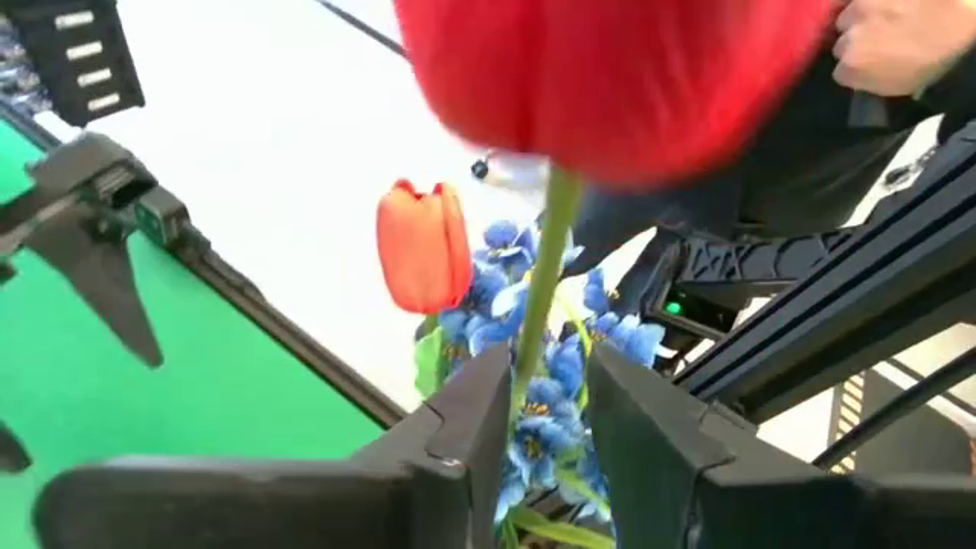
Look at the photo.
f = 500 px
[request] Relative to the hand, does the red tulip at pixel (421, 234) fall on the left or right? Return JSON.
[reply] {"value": "left"}
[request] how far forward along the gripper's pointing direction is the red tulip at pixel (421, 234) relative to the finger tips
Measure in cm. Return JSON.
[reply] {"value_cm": 7.4}
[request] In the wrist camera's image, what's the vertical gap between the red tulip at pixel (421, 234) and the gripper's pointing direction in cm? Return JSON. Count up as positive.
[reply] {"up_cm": 1.1}
